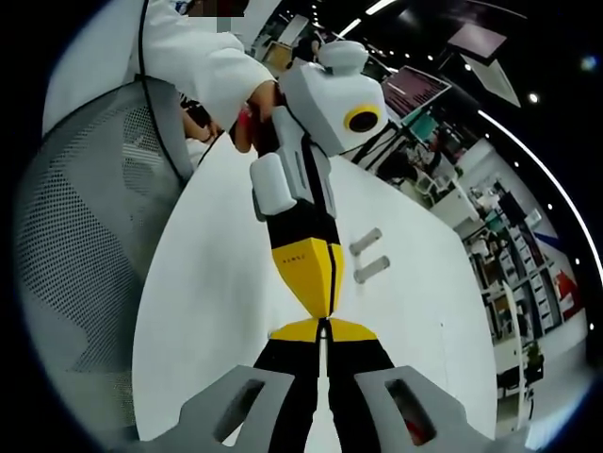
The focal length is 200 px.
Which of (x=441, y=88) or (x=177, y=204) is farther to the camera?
(x=441, y=88)

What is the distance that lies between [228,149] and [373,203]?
0.373 m

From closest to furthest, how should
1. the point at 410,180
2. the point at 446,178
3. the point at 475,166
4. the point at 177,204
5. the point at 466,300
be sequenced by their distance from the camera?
1. the point at 177,204
2. the point at 466,300
3. the point at 410,180
4. the point at 446,178
5. the point at 475,166

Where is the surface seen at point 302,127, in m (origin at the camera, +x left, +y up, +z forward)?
(0.008, 0.073, 0.129)

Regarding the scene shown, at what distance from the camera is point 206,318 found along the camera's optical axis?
7.06 inches

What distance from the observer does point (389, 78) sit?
0.642m

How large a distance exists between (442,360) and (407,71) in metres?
1.001

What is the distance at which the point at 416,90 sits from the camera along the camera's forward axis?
49.8cm

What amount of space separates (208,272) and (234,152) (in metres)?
0.241

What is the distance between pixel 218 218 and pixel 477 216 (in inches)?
154.73

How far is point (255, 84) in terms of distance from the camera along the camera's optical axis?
0.127 m

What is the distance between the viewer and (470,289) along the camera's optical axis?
2.102ft

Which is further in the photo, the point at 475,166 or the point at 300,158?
the point at 475,166

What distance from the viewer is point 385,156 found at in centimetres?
209.5

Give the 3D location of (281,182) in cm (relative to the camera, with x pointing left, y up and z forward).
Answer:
(1.7, 2.5, 9.8)

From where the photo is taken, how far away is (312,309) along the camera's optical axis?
10.8 cm

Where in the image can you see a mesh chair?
[86, 237]

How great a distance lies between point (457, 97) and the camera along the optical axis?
1.118 metres
